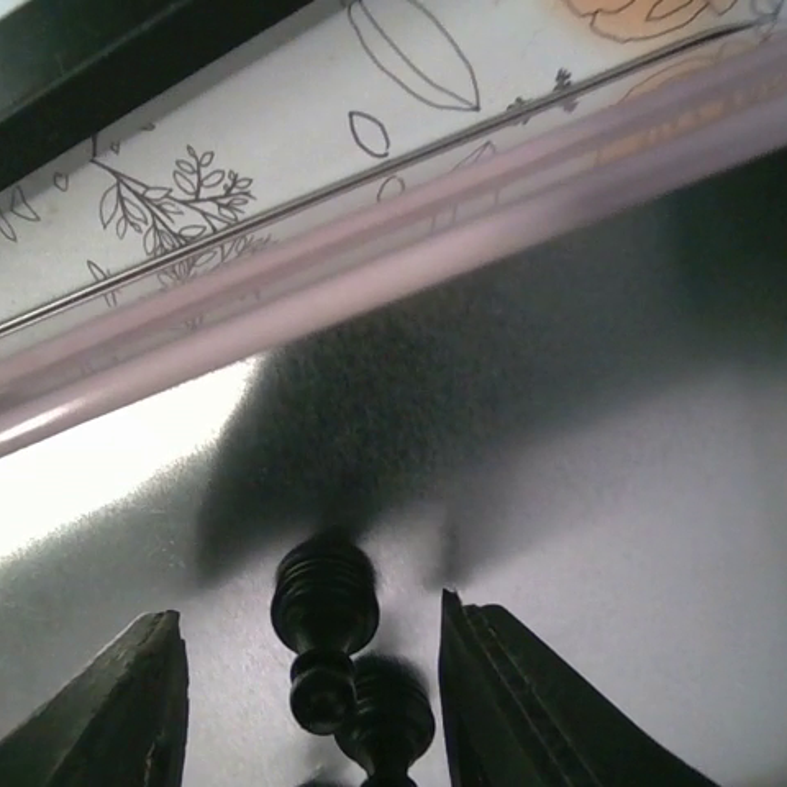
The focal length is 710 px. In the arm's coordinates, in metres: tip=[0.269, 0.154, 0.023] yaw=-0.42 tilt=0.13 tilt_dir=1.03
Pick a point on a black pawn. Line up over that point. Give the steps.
Black pawn: pixel (323, 597)
Spot straight below the gripper: (328, 646)
Error right in the image ≈ 0.000 m
Error up in the image ≈ 0.003 m
Image right, in the arm's axes = (cos(yaw), sin(yaw)) = (cos(-0.42), sin(-0.42)) = (0.913, -0.408)
Image up, in the arm's axes = (-sin(yaw), cos(yaw)) = (0.408, 0.913)
Move = error right · image right + error up · image up = 0.000 · (0.913, -0.408) + 0.003 · (0.408, 0.913) = (0.001, 0.003) m
New position = tip + move = (0.269, 0.154) + (0.001, 0.003) = (0.270, 0.157) m
Distance to move = √(0.001² + 0.003²) = 0.003 m
Already lined up (within 0.02 m)? 0.003 < 0.02, so yes
